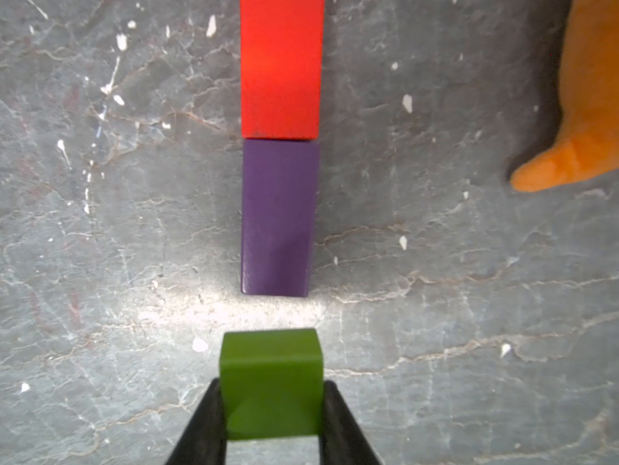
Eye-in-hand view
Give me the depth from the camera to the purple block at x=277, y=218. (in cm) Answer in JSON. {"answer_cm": 11.2}
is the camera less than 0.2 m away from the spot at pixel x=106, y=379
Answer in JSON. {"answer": true}
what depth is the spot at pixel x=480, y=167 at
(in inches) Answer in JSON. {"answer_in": 5.2}
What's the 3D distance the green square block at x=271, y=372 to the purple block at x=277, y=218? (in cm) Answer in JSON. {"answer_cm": 5.4}
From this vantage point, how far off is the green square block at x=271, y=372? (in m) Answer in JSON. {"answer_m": 0.080}
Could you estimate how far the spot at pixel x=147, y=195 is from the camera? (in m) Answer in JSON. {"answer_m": 0.118}
